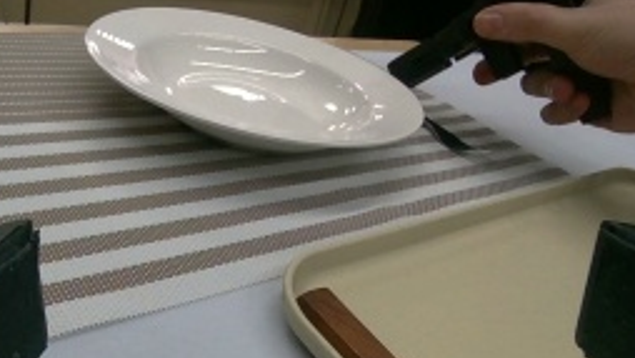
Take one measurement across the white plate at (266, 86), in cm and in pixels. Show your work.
Real size ≈ 19.9 cm
Edge pixels: (86, 34), (411, 132)
Size in the image = √((411 - 86)² + (132 - 34)²) = 339 px
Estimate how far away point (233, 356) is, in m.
0.19
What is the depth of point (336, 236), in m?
0.27
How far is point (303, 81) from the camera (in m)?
0.40
